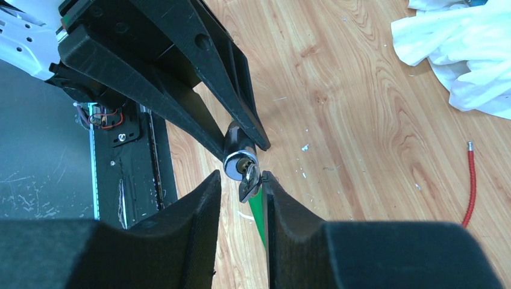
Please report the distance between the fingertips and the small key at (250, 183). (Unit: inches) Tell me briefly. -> I'd put it at 0.4 in.
